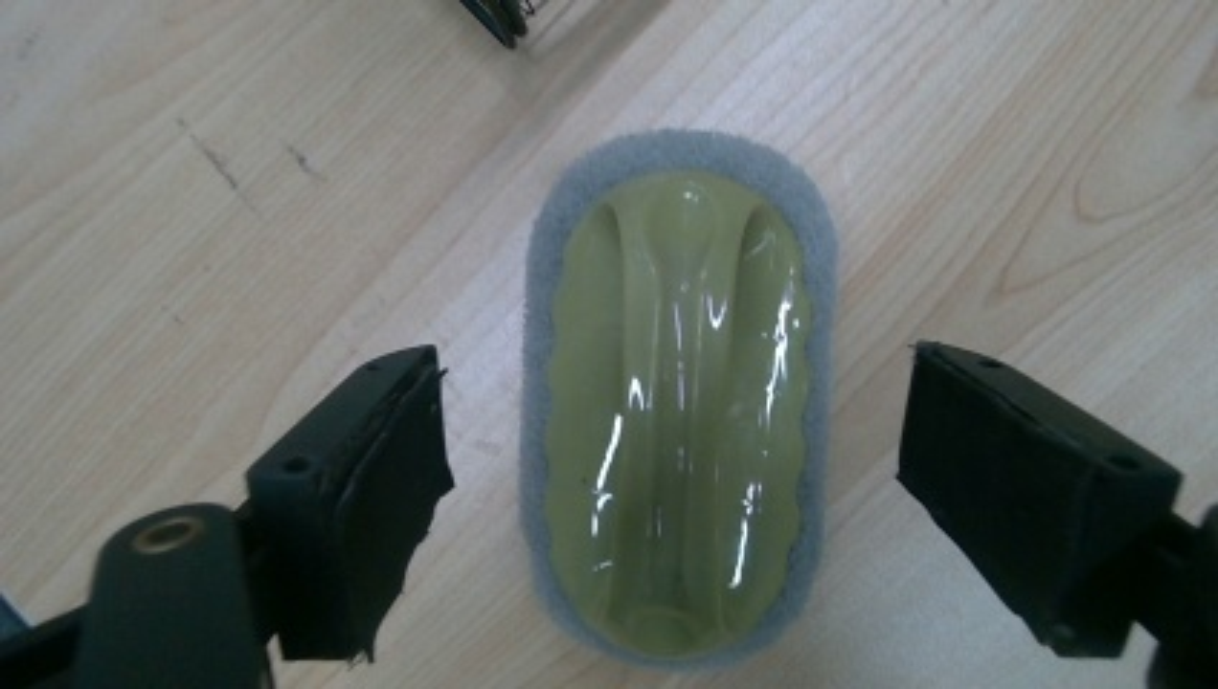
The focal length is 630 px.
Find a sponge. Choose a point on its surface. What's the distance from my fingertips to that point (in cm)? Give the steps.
Where the fingertips would meet: at (662, 386), depth ≈ 11.4 cm
Sponge: at (673, 526), depth ≈ 14.2 cm
Forward = object depth - fingertip depth = 14.2 - 11.4 = 2.8 cm
Right of the fingertips ≈ 0.5 cm
Down from the fingertips ≈ 3.4 cm
Distance = sqrt(forward^2 + right^2 + down^2) = sqrt(2.8^2 + 0.5^2 + 3.4^2) = 4.4 cm
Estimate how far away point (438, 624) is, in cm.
18.6
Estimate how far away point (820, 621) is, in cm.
17.4
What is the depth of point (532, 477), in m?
0.183
